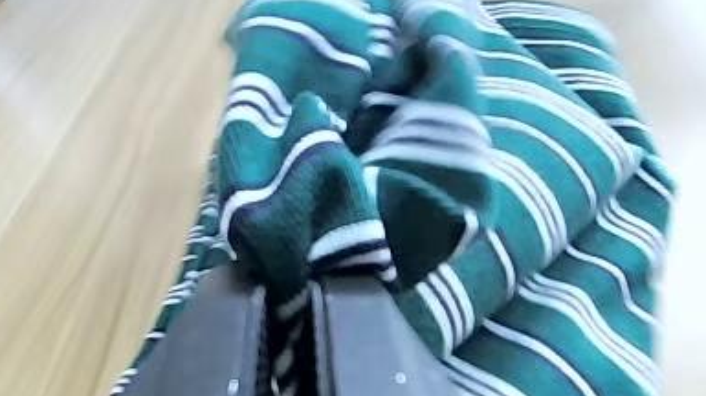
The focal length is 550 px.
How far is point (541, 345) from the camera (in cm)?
12.1
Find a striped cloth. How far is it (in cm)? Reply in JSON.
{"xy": [444, 142], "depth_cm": 9.9}
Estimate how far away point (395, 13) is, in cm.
12.4
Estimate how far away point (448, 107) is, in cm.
10.3
